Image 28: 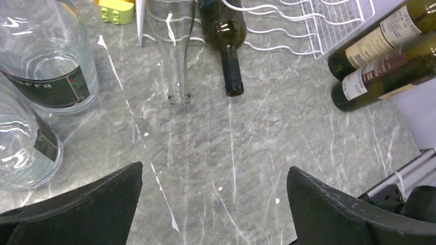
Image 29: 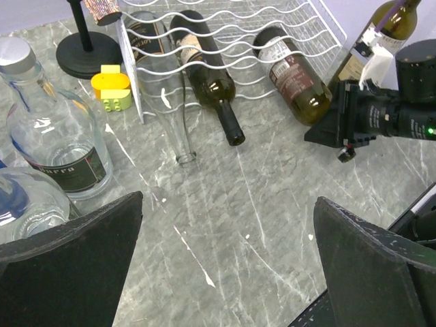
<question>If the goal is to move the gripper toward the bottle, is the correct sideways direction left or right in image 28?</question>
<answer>right</answer>
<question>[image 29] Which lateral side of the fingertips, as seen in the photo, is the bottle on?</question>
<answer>left</answer>
